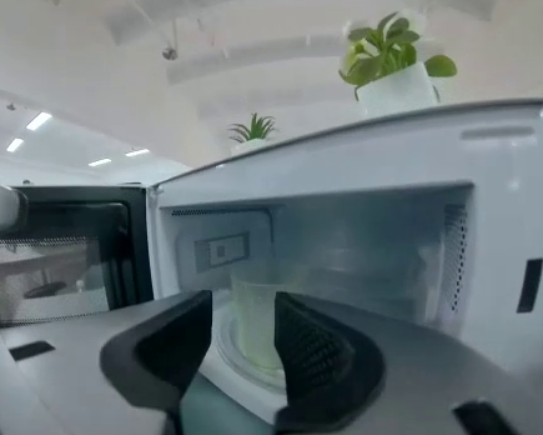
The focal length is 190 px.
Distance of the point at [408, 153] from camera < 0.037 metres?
no

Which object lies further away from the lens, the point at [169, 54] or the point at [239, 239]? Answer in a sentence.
I think the point at [169, 54].

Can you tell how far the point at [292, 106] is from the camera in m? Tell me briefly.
Maybe 4.25 metres.

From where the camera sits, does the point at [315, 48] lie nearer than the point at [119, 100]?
no

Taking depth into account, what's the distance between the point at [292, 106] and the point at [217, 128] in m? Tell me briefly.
Approximately 2.22 metres.

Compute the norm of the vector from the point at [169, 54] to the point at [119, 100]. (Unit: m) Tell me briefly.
Roughly 1.33 metres in a straight line.

